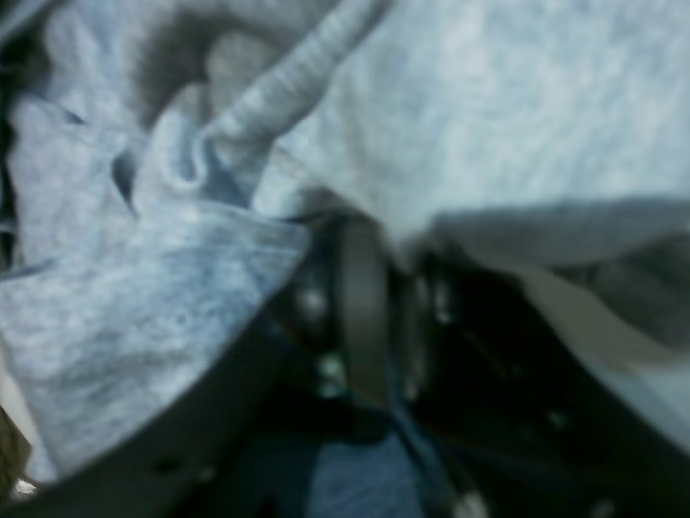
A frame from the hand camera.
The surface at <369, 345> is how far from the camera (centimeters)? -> roughly 9.3 centimeters
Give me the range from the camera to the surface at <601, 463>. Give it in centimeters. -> roughly 5.3 centimeters
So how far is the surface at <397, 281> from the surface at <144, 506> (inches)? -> roughly 2.1 inches
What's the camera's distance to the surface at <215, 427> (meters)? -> roughly 0.065 meters
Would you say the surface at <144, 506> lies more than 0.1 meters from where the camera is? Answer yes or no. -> no
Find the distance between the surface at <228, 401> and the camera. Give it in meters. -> roughly 0.070 meters
